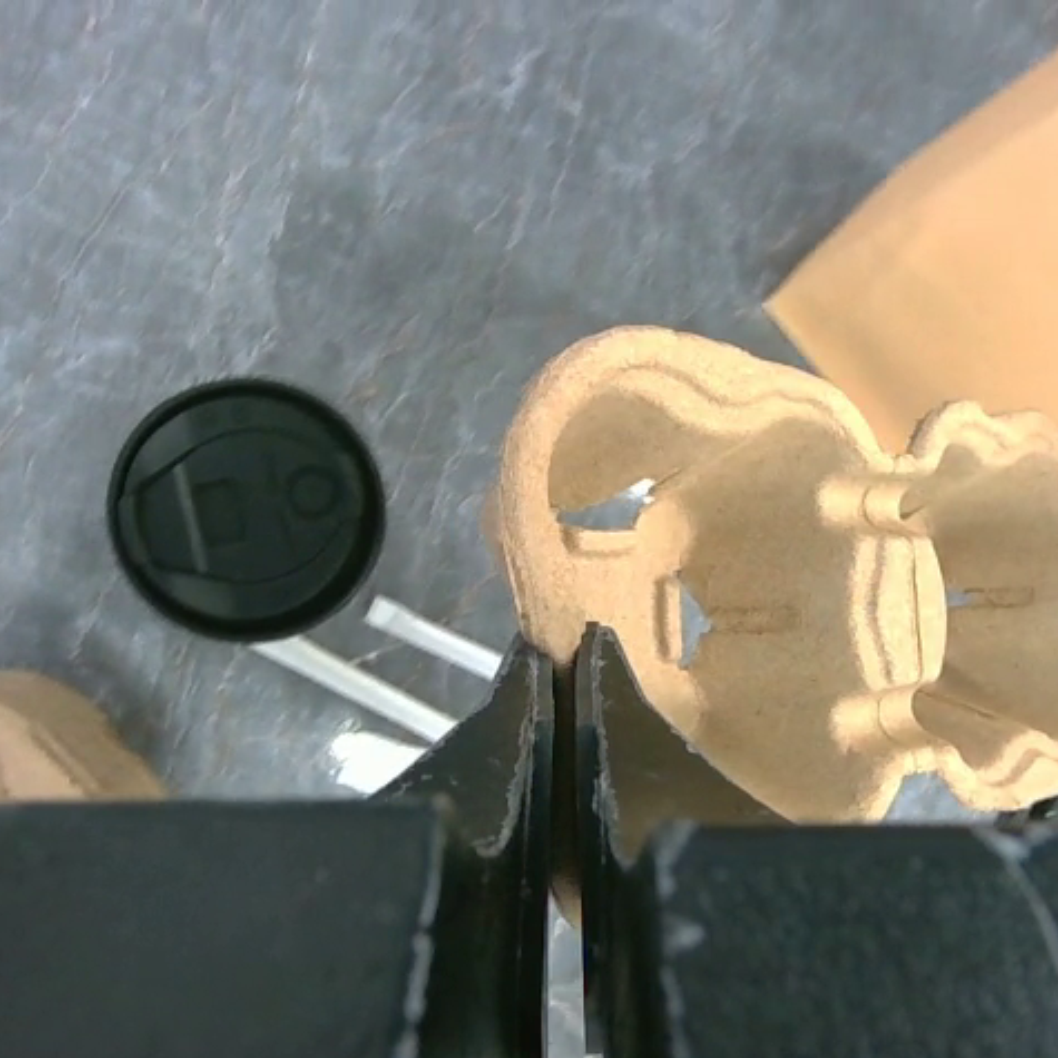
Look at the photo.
<question>how far is it the brown pulp cup carrier at (905, 613) to the snap-on black lid at (246, 506)
Use inches. Number only.</question>
<answer>7.9</answer>
<question>Could a parallel gripper set to 2 inches close around the snap-on black lid at (246, 506)? Reply YES or NO.</question>
<answer>NO</answer>
<question>Work out how far the brown pulp cup carrier at (905, 613) is from the camera's viewpoint. Use inches. Number only.</question>
<answer>7.3</answer>
<question>How much distance separates the camera from the snap-on black lid at (246, 506), in inches? Number only.</question>
<answer>11.0</answer>
